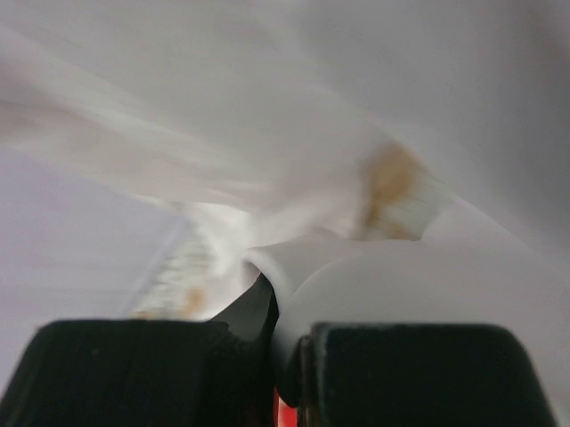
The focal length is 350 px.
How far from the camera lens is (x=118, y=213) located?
575mm

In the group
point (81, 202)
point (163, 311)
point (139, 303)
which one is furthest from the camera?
point (139, 303)

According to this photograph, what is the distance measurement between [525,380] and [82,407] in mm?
39

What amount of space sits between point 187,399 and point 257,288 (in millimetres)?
72

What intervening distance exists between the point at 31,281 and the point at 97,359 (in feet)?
2.310

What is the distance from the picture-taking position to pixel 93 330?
3.4 cm

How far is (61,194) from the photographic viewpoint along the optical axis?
506 mm

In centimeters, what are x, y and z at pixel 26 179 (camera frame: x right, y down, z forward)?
(-35.5, -5.2, 46.6)

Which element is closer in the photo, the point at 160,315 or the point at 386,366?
the point at 386,366

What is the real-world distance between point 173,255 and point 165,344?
1.968 ft

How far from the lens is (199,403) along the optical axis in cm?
3.0

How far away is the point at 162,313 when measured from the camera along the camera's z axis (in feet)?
1.930

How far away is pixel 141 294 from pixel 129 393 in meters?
0.686

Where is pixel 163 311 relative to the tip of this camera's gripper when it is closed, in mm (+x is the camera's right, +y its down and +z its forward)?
(-210, 141, 438)

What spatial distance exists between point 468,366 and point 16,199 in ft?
1.961

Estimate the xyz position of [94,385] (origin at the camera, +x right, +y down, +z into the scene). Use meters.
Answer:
(-0.017, 0.015, 0.031)

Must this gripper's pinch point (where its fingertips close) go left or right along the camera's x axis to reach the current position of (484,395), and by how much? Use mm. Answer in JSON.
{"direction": "right", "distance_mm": 18}

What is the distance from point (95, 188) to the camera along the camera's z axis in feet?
1.721

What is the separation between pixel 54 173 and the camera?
48.0 centimetres

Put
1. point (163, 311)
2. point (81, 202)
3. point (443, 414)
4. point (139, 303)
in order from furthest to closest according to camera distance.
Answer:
point (139, 303) > point (163, 311) > point (81, 202) > point (443, 414)

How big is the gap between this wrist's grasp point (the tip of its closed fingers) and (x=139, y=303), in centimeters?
58.6

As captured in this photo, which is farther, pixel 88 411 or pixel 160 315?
pixel 160 315

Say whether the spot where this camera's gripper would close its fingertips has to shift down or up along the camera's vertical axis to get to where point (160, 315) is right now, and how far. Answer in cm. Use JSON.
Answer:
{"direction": "down", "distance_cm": 14.9}

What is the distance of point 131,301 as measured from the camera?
26.39 inches

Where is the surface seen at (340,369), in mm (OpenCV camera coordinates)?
(5, 14, 31)

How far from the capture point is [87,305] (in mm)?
694
